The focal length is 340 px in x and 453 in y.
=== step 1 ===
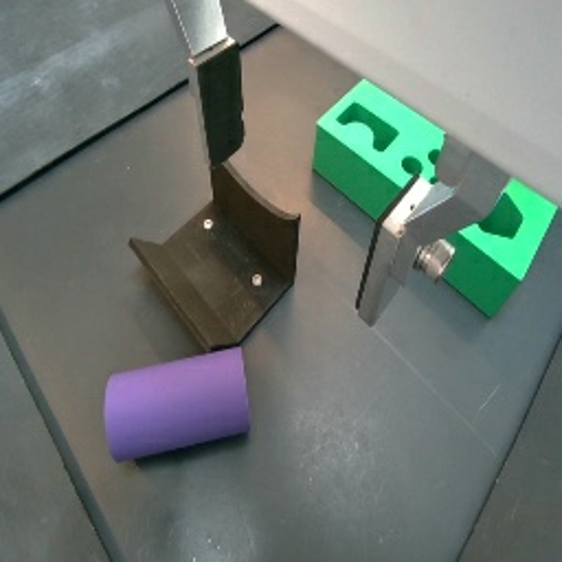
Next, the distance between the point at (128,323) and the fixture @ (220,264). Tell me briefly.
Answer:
roughly 3.8 in
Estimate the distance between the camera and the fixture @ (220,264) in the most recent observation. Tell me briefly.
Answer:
It's roughly 13.6 in from the lens.
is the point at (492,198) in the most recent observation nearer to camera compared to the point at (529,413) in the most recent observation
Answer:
Yes.
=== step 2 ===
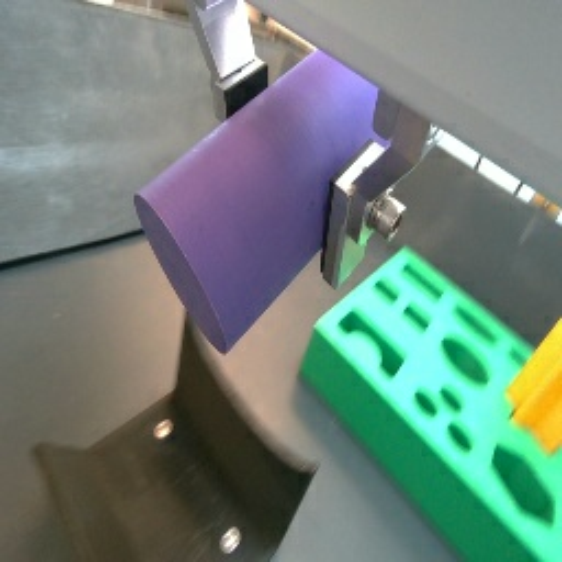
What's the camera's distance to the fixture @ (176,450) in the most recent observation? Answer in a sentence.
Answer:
The fixture @ (176,450) in the most recent observation sits about 9.7 in away.
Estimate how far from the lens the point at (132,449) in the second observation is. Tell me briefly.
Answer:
Roughly 9.4 in from the viewpoint.
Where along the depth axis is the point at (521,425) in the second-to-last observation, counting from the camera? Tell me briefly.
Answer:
I'd estimate 11.3 in.
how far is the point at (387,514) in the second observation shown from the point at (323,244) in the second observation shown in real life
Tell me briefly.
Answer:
I get 8.6 in.
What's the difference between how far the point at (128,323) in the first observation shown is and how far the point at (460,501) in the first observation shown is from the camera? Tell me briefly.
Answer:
Depth difference is 2.5 in.
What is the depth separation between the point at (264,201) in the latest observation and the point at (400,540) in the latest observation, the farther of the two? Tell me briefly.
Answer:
Around 5.9 in deeper.
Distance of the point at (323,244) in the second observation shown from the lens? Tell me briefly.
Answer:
Estimated at 5.3 in.
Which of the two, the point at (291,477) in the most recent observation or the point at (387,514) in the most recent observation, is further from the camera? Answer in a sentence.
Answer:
I'd go with the point at (387,514) in the most recent observation.
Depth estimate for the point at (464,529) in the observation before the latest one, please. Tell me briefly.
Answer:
9.9 in.
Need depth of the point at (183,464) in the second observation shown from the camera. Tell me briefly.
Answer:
That's 9.5 in.
